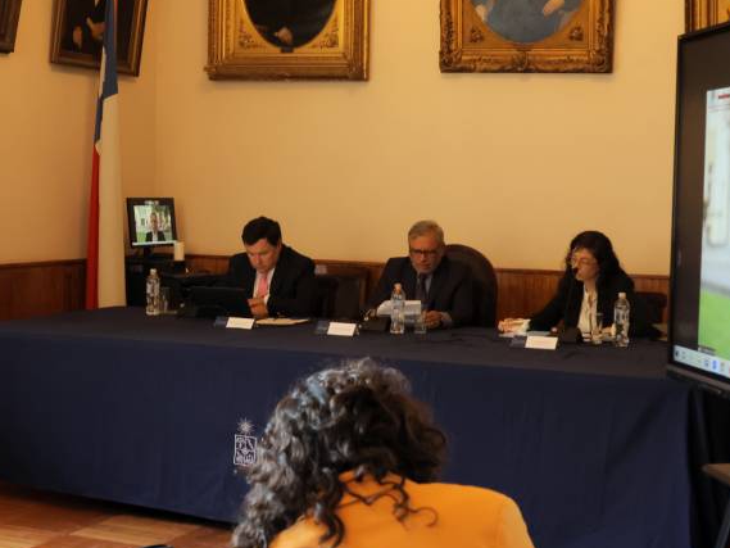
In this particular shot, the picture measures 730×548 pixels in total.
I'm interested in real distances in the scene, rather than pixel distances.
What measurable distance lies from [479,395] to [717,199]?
4.61 ft

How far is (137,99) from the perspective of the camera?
8.86 m

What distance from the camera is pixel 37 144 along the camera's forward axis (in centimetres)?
799

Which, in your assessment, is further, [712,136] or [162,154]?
[162,154]

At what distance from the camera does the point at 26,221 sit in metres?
7.94

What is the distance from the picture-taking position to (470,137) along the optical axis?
26.9 ft

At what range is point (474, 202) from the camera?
27.0 feet

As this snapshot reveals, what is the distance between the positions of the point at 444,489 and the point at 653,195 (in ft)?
19.6

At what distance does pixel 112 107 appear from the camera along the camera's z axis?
8.08 metres

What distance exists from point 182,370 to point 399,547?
374 centimetres

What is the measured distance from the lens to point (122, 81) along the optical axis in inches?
342

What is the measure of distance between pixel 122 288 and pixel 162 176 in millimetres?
1265

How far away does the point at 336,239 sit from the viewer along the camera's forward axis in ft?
28.3

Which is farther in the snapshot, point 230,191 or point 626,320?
point 230,191

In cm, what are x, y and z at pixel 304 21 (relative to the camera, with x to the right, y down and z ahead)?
(-41, -173, 848)

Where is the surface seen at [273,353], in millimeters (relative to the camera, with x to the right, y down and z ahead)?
(-404, 351, 5535)

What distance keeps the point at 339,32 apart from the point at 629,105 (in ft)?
6.55

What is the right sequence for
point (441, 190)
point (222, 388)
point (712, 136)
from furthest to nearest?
point (441, 190) → point (222, 388) → point (712, 136)

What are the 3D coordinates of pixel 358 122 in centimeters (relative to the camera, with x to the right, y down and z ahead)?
(-4, -103, 849)

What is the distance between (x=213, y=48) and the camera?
28.7ft

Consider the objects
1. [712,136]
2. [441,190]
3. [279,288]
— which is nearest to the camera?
[712,136]

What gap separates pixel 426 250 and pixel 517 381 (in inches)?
65.3
